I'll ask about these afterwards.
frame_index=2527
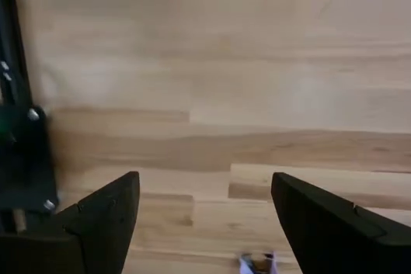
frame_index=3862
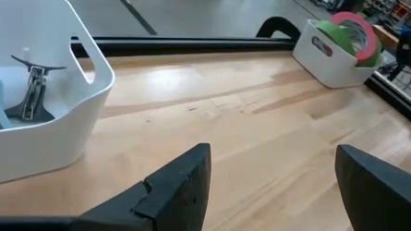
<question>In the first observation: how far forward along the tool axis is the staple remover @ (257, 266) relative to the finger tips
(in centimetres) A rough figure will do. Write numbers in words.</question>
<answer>Sixteen centimetres</answer>
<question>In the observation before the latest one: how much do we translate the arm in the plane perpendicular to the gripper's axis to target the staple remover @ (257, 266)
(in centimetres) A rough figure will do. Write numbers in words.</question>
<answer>Right by nine centimetres; down by twenty-one centimetres</answer>
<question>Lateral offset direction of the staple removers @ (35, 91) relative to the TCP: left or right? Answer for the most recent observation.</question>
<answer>Left</answer>
